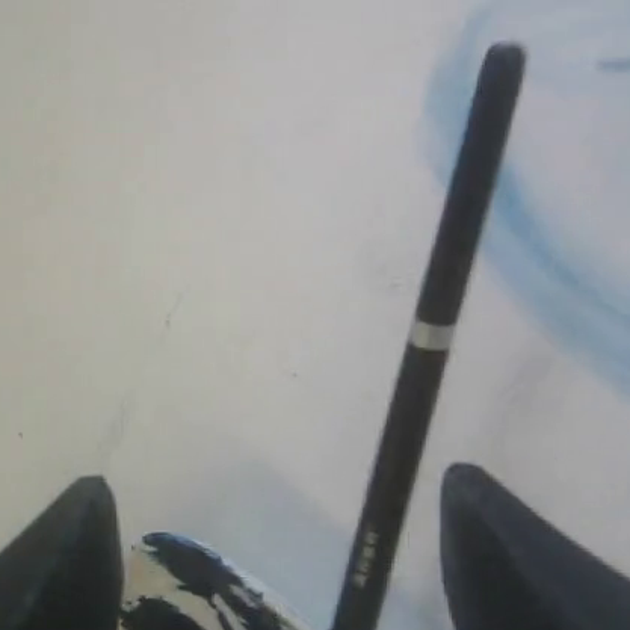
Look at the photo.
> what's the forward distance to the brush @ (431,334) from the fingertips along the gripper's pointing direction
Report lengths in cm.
8.2 centimetres.
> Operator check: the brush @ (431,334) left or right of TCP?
Right.
